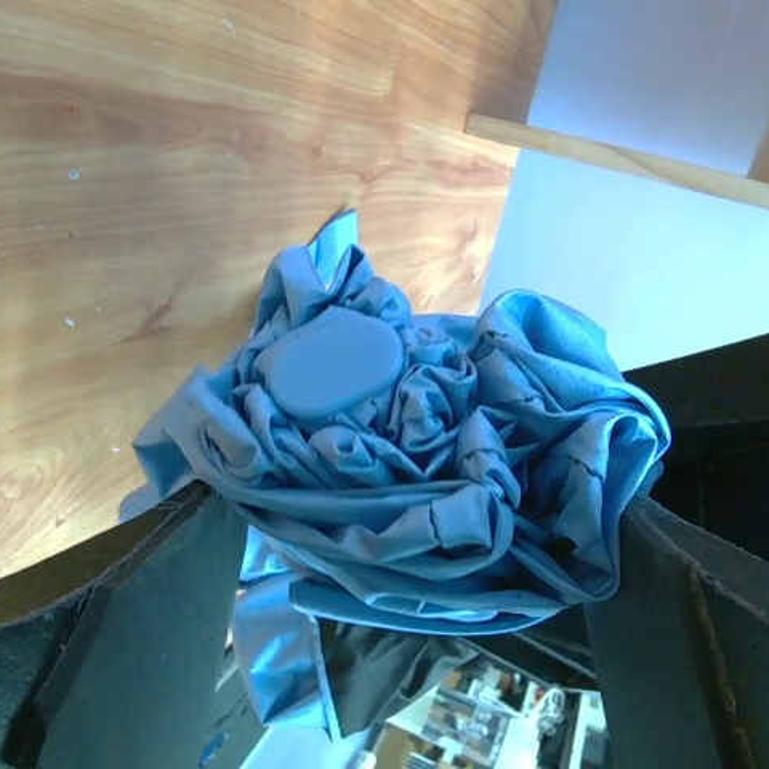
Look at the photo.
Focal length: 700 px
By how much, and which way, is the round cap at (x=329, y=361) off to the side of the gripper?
Left 1.2 cm.
